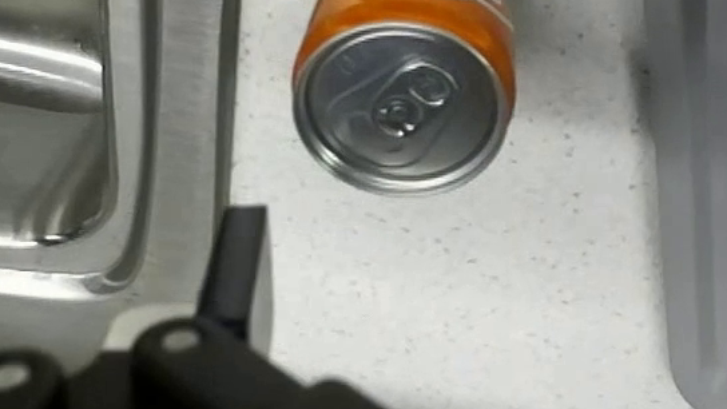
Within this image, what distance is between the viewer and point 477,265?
420 mm

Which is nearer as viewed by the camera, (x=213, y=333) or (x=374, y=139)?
(x=213, y=333)

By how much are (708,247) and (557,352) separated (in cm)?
9.2

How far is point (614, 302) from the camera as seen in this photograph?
425mm

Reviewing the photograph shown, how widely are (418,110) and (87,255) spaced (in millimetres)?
258

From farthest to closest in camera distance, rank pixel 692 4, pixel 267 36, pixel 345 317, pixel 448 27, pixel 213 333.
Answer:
pixel 345 317 > pixel 267 36 > pixel 692 4 > pixel 448 27 > pixel 213 333

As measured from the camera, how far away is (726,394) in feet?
1.431

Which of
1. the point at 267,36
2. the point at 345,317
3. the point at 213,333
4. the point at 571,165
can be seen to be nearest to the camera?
the point at 213,333

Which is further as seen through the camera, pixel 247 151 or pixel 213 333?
pixel 247 151

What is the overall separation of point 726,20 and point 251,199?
0.647 ft

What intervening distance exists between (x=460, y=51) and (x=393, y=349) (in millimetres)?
256

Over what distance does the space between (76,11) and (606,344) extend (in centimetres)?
30.7

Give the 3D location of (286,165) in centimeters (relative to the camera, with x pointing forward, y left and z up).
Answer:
(39.5, 3.1, 1.6)

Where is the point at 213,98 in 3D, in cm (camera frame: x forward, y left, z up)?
(37.2, 5.8, 4.1)

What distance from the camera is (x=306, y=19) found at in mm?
348

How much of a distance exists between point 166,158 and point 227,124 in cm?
3.1

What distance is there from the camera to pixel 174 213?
417mm

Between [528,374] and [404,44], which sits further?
[528,374]

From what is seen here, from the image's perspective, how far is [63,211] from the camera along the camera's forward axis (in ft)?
1.479

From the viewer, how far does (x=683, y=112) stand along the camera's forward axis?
334 mm

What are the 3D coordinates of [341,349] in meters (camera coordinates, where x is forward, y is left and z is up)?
(0.467, 0.011, -0.068)

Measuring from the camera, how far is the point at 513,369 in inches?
18.13

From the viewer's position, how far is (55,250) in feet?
1.484
